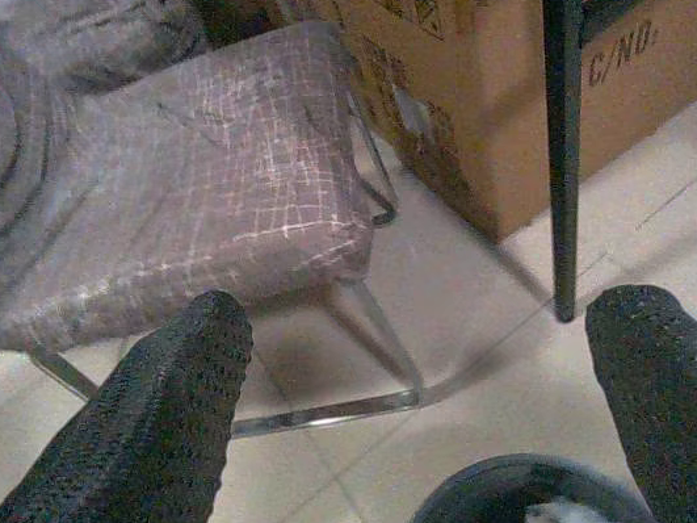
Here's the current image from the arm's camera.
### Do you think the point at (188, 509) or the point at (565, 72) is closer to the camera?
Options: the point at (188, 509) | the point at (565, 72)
the point at (188, 509)

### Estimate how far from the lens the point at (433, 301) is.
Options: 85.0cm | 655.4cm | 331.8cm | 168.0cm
85.0cm

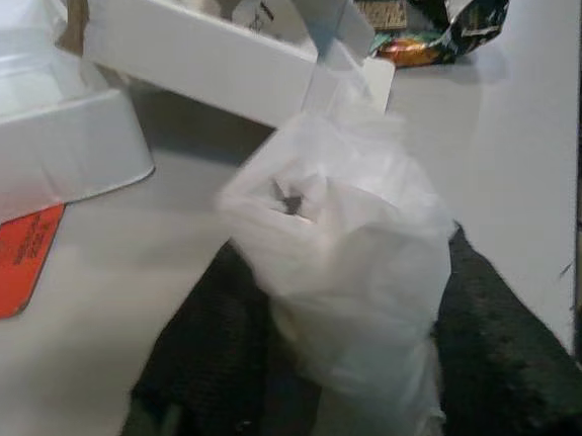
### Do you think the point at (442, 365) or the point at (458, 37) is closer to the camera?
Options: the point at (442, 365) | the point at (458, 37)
the point at (442, 365)

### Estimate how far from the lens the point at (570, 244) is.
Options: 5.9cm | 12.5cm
12.5cm

